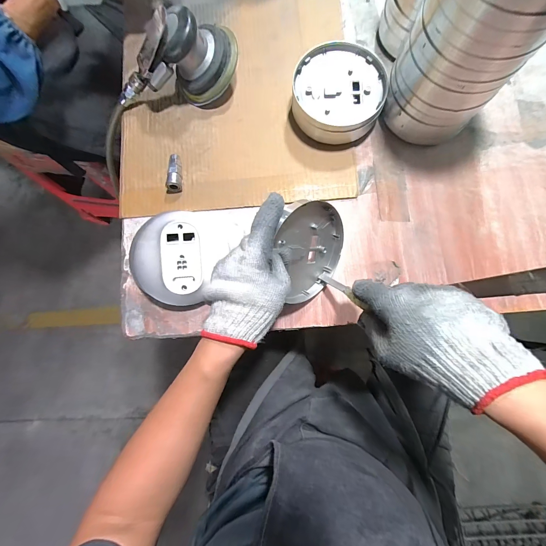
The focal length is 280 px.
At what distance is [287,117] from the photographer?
445 millimetres

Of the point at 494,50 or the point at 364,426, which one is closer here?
the point at 494,50

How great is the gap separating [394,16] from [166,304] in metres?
0.554

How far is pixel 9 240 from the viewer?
3.603 feet

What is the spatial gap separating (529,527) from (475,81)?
1.239m

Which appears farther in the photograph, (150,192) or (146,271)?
(150,192)

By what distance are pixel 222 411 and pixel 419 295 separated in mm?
371

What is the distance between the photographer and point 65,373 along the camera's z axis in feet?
3.490

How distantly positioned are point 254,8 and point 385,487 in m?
0.731

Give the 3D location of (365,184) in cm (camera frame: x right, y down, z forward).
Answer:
(14.3, -13.8, 42.8)

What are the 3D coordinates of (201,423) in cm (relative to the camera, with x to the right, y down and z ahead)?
(-7.6, 16.1, 29.4)

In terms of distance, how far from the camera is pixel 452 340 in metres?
0.219

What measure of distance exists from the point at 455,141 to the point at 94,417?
1.376 metres

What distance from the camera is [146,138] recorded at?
0.449 metres

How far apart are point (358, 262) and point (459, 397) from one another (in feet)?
0.764

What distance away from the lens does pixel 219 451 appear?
44.3 centimetres

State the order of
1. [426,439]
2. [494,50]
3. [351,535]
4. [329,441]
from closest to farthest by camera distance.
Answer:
[351,535] → [494,50] → [329,441] → [426,439]

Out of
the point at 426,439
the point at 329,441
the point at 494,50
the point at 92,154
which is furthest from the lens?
the point at 92,154

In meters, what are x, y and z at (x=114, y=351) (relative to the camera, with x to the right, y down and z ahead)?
(-0.613, 0.304, 1.065)

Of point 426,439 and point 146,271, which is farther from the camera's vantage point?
point 426,439

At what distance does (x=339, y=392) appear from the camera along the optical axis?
0.464 meters

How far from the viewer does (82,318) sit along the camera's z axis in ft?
3.769

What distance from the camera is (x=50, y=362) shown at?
1.074 m
